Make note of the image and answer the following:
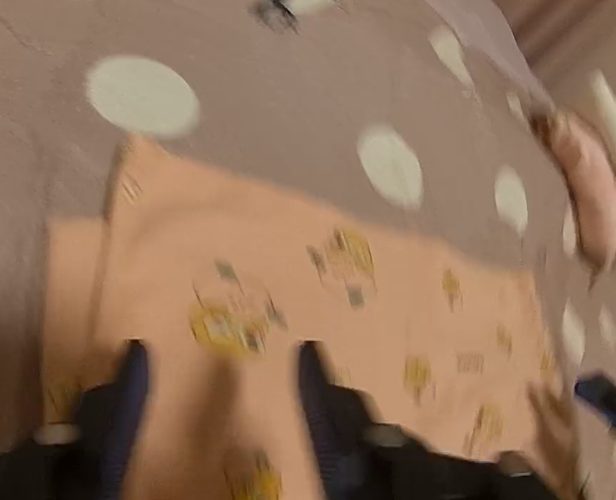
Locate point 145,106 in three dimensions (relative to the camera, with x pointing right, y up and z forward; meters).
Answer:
(-0.089, 0.081, 0.222)

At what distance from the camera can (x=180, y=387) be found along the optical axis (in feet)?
0.494

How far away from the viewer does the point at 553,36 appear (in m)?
1.198

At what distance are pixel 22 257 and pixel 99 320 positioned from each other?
4.2 centimetres

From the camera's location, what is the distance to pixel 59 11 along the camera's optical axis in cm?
19.9

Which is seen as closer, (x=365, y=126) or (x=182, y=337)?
(x=182, y=337)

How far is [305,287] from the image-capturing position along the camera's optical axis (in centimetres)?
21.8

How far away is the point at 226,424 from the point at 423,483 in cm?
10.2

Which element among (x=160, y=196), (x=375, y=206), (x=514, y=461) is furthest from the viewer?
(x=375, y=206)

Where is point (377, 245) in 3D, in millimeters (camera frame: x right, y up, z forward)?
(46, 3, 282)

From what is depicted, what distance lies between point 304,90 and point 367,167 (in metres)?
0.075

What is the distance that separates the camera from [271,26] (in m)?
0.303

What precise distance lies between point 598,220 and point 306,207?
1.686 feet

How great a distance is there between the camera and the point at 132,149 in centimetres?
20.5

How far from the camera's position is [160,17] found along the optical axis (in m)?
0.250

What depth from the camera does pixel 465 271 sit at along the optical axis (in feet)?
1.084

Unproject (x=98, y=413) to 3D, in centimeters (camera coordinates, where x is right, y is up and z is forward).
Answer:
(-4.3, -3.6, 8.1)

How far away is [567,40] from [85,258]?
1.645 metres

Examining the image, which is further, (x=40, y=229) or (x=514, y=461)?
(x=40, y=229)

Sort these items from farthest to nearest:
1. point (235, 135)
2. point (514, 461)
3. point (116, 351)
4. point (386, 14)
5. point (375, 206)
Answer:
point (386, 14), point (375, 206), point (235, 135), point (116, 351), point (514, 461)

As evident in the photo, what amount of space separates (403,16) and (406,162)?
16.1cm

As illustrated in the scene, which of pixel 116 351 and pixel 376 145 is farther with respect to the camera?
pixel 376 145

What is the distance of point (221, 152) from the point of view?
242 mm
